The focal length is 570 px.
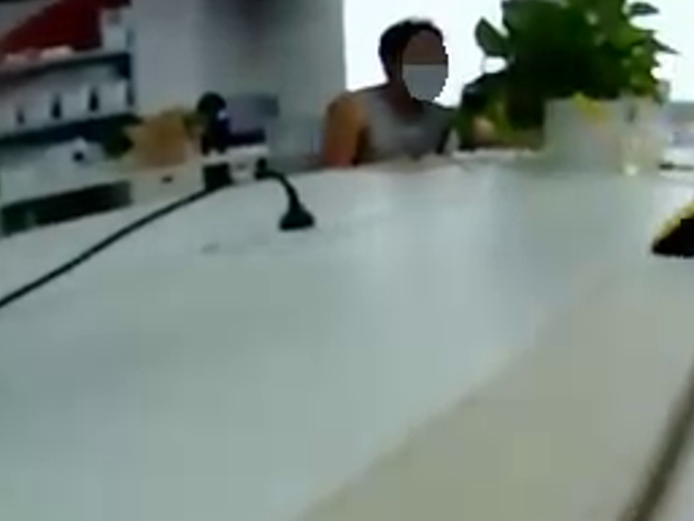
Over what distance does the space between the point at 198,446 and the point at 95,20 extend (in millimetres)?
5194

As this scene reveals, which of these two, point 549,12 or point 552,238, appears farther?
point 549,12

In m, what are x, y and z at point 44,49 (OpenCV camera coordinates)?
(-2.662, -1.791, 4.112)

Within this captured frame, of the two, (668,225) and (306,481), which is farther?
(668,225)

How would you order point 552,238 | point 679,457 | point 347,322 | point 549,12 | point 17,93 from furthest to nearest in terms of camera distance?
1. point 17,93
2. point 549,12
3. point 552,238
4. point 347,322
5. point 679,457

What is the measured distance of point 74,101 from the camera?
13.985ft

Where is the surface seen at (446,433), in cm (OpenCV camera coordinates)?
(2.2, 4.0, 12.5)

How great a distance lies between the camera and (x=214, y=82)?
4942mm

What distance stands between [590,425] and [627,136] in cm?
89.4

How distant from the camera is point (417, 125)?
5.513 ft

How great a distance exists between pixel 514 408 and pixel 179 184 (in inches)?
113.06

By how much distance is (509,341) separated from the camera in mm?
238

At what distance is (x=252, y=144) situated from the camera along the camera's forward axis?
3.46m

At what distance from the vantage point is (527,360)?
15.6 centimetres

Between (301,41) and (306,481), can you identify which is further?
(301,41)

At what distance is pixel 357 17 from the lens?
406.9cm

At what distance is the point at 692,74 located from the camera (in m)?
2.11

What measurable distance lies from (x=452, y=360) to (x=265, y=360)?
82 mm

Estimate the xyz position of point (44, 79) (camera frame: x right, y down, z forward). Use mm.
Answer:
(-2609, -1519, 4115)

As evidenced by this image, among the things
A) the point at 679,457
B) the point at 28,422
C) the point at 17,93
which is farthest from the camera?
the point at 17,93

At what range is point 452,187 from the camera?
0.80m

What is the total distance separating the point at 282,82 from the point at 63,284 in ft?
16.37

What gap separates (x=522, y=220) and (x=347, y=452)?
0.40 metres
